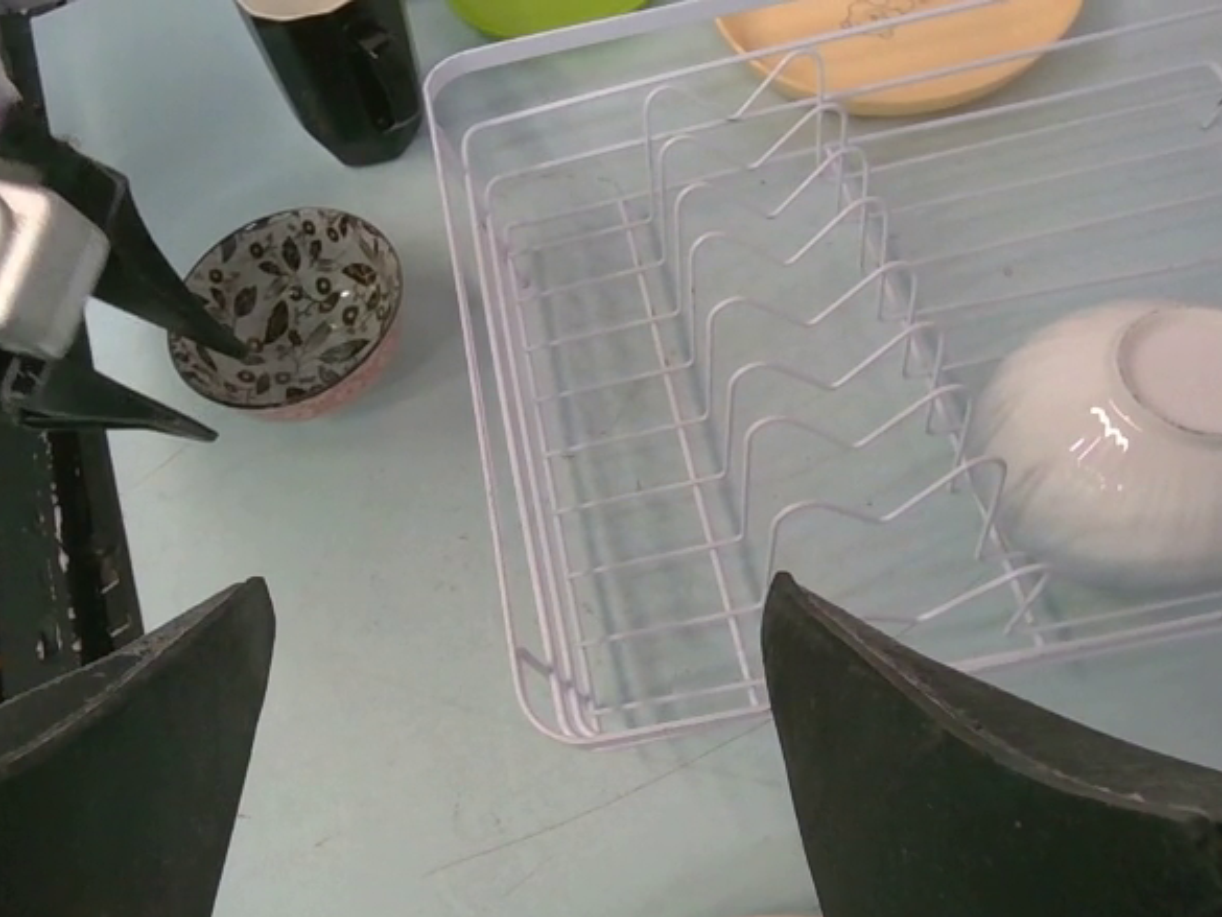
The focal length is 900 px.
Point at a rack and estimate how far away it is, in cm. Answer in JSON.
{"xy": [759, 270], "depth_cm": 46.1}
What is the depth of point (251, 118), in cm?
57.6
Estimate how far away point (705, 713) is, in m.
0.372
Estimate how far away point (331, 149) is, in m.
0.523
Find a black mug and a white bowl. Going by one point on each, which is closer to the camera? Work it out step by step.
Black mug: at (335, 42), depth: about 44.5 cm
White bowl: at (1145, 416), depth: about 30.1 cm
Compare the depths: 30.1 < 44.5
Closer to the camera: white bowl
